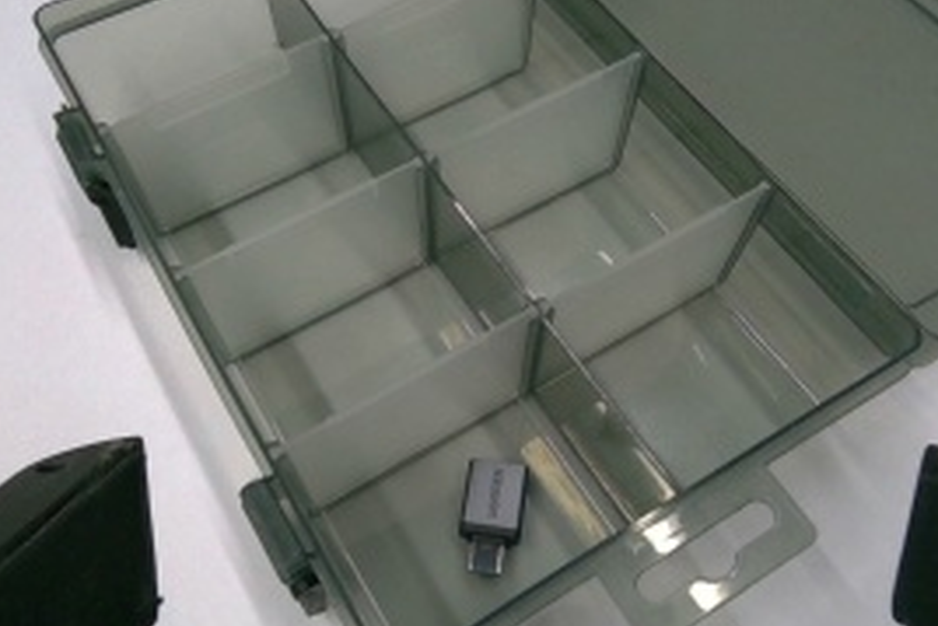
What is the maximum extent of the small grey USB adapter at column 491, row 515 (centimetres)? 2.6
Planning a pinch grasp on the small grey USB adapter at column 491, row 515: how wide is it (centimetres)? 1.3
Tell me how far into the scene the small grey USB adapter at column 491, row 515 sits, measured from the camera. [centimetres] 17.8
